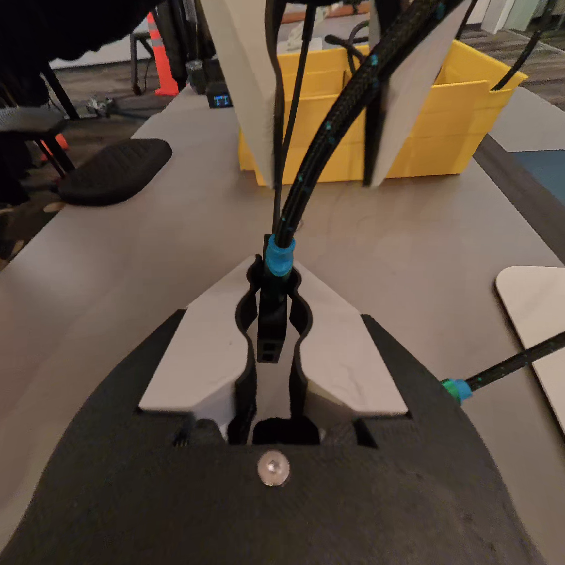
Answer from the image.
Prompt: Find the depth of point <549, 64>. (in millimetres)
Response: I'd say 2665mm.

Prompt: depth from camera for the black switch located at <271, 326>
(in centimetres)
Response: 11.5cm or so.

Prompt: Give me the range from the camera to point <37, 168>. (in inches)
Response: That's 82.3in.

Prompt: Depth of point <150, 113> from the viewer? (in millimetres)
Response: Point <150, 113> sits about 2753mm away.

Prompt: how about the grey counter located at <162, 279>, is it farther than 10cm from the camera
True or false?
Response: true

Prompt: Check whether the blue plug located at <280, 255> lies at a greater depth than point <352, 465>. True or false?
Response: true

